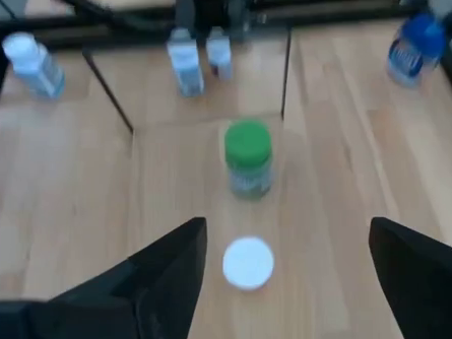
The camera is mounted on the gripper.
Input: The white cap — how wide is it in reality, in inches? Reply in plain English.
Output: The white cap is approximately 1.8in in width.
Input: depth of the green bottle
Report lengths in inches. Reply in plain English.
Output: Looking through the camera, the green bottle is about 12.2in away.
